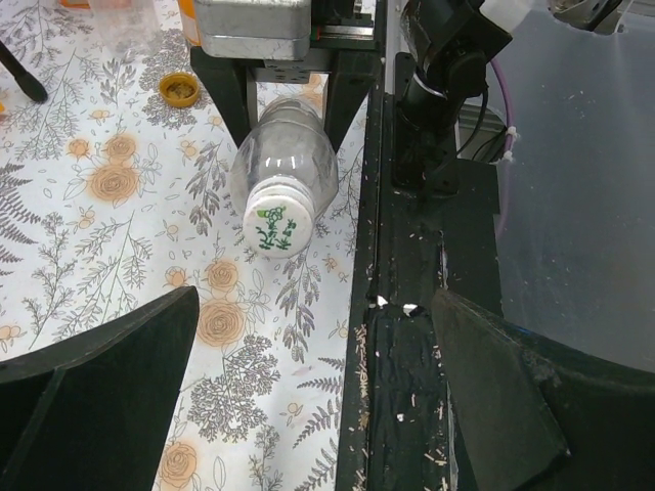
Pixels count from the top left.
Lateral offset, tool tip to the cap located at (277, 228) in millimeters?
Answer:
left: 16
depth of the cap located at (277, 228)
(in millimeters) Digits only.
Answer:
166
